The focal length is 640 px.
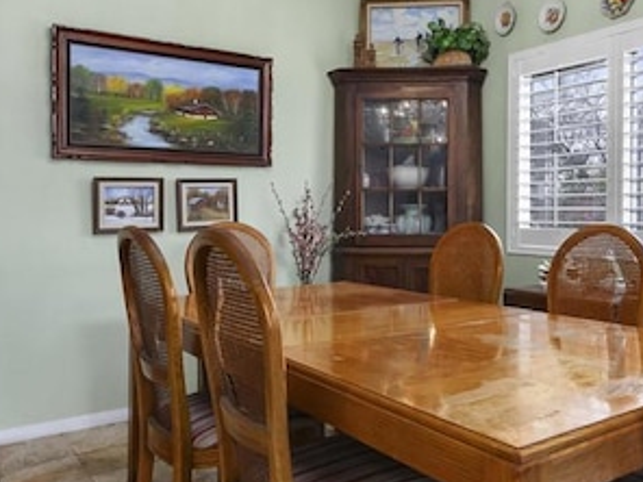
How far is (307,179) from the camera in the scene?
4172mm

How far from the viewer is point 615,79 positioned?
3153mm

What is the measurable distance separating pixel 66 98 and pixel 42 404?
153 centimetres

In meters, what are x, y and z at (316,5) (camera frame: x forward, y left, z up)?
(4.10, 0.01, 1.52)

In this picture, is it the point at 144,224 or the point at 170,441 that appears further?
the point at 144,224

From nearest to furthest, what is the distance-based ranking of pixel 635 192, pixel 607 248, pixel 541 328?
1. pixel 541 328
2. pixel 607 248
3. pixel 635 192

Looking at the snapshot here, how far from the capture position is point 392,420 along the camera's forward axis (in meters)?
1.22

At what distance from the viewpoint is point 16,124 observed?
333cm

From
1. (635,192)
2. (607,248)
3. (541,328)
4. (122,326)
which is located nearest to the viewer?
(541,328)

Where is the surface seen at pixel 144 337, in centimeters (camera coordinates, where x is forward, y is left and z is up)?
(217, 55, -30)

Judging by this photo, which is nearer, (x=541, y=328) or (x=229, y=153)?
(x=541, y=328)

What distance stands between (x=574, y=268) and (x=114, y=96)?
2502mm

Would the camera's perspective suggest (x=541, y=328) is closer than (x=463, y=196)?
Yes

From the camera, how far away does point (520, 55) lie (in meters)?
3.74

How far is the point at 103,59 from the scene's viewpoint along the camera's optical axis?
348 cm

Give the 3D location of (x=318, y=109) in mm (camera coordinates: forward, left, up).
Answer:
(4177, -2, 861)

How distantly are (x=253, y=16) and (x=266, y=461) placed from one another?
314 centimetres

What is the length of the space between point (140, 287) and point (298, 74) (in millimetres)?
2337

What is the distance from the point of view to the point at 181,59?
369cm

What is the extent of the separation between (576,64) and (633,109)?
0.47m

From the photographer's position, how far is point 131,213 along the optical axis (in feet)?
11.8

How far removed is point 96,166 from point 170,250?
0.59 meters

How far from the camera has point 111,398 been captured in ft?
11.8
